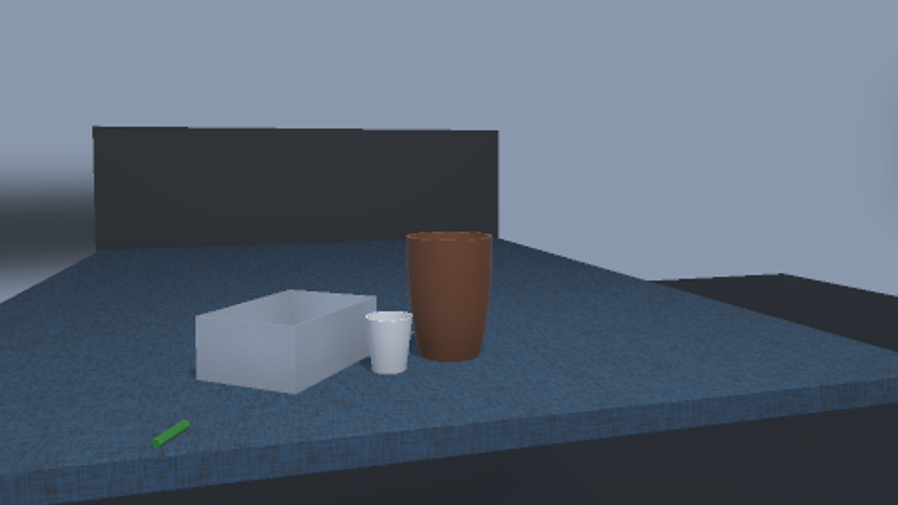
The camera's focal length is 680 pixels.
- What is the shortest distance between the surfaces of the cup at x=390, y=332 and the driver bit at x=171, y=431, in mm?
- 204 millimeters
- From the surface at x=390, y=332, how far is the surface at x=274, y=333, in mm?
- 118 millimeters
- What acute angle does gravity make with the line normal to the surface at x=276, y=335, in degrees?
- 89 deg
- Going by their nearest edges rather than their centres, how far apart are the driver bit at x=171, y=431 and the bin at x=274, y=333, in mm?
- 105 millimeters
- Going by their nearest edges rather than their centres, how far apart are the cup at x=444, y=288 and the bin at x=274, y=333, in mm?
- 39 millimeters
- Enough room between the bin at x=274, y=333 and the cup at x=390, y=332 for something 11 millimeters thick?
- yes
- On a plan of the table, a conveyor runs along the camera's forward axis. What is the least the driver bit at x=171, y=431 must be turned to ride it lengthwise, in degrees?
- 11 deg
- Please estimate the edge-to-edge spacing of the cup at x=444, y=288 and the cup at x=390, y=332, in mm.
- 18 millimeters
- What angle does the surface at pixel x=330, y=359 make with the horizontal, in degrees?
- 90 deg
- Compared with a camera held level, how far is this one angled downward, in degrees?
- 7 deg
